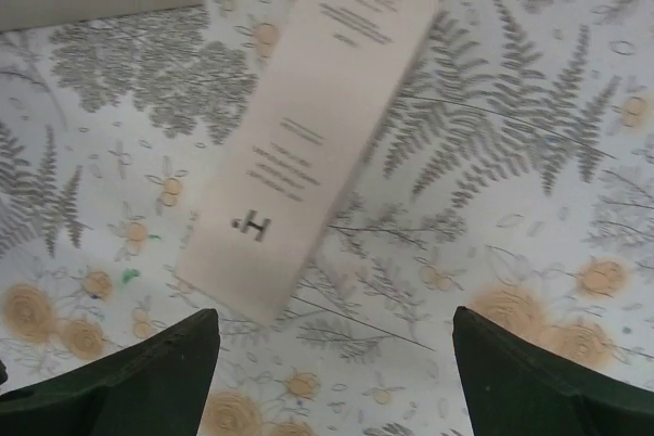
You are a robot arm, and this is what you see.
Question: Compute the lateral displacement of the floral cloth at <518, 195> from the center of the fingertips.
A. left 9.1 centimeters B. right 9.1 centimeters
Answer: B

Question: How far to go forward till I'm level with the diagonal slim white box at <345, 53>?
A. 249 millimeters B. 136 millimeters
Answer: B

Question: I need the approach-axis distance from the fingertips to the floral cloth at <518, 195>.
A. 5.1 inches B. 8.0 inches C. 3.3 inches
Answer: C

